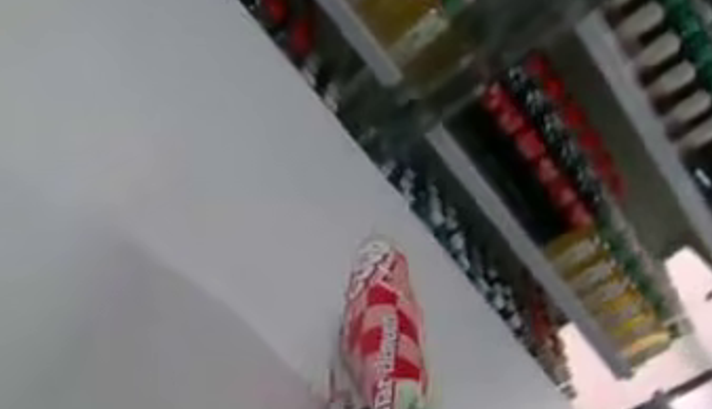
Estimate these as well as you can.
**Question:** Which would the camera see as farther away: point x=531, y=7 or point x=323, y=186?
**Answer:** Point x=531, y=7 is more distant.

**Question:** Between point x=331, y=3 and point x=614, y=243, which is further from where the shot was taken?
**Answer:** Looks like point x=614, y=243.

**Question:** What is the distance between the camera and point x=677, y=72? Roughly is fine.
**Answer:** 5 ft.

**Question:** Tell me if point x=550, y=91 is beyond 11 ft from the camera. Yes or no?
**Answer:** no

